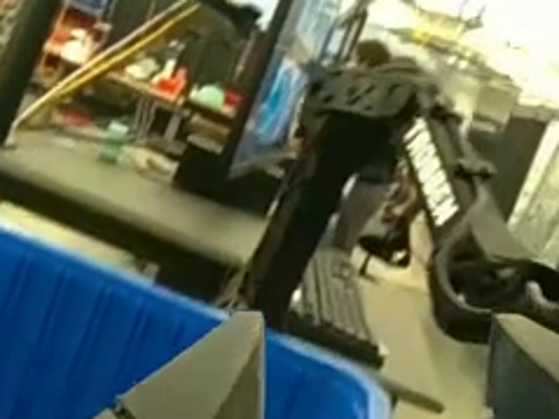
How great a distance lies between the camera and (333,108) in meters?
0.633

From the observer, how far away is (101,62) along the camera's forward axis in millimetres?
1299

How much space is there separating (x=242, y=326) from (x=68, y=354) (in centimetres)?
49.6

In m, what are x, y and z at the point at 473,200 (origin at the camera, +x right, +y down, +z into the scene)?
(0.134, -0.006, 0.517)

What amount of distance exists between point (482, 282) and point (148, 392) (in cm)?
40.3

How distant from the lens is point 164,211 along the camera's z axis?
1122 mm

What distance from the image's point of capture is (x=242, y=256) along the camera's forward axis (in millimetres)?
1050

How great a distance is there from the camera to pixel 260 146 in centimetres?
119.8

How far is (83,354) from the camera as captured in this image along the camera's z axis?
56.3cm

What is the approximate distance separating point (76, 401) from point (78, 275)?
0.311 ft

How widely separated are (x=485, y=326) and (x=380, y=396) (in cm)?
11.8

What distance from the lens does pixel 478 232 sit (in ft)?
1.605

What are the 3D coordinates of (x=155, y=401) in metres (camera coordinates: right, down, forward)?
(-0.012, 0.019, 0.076)

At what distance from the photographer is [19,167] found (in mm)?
1053

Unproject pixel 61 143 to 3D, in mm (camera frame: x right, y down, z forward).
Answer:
(-366, -110, 1295)

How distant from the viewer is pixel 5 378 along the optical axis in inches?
22.51
